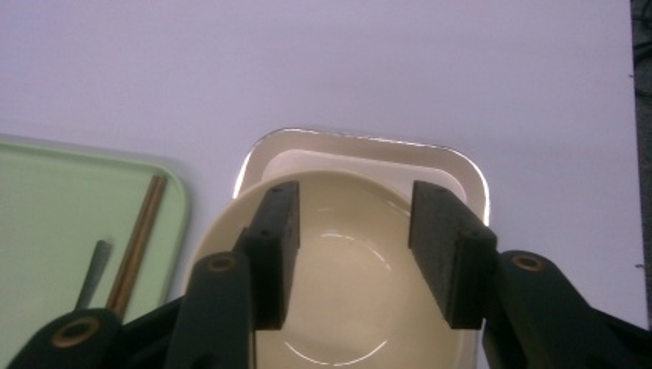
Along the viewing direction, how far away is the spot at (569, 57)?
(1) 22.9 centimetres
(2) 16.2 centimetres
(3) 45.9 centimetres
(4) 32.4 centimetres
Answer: 1
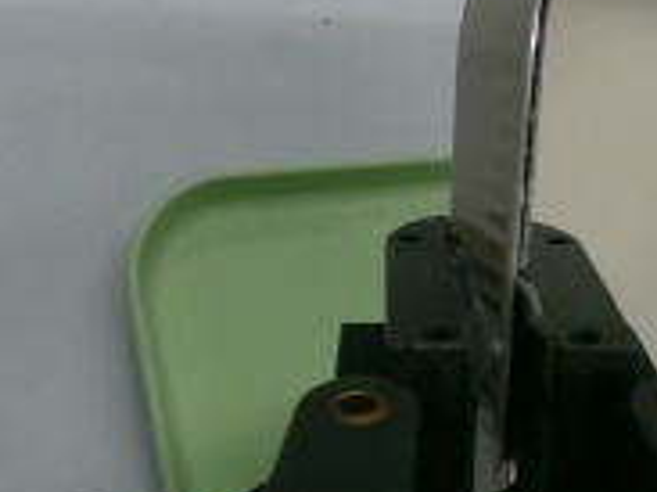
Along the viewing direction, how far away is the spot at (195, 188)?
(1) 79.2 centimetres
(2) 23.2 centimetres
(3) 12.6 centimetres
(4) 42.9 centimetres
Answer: 2
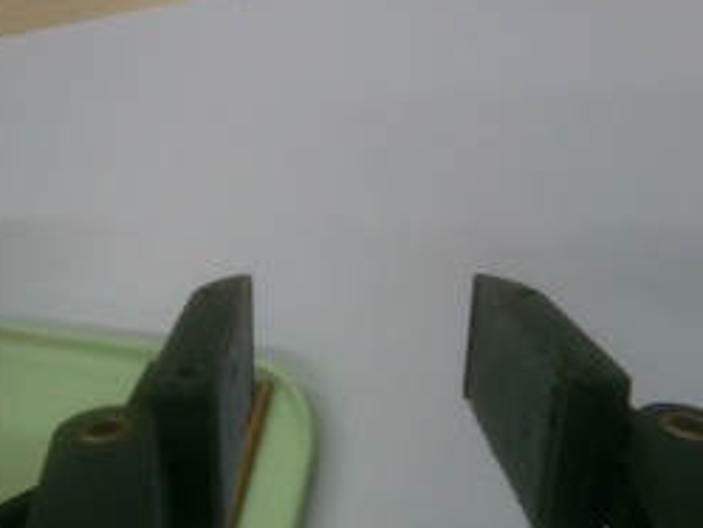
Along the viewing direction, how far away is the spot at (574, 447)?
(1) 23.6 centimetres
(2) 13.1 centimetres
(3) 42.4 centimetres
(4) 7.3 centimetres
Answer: 4
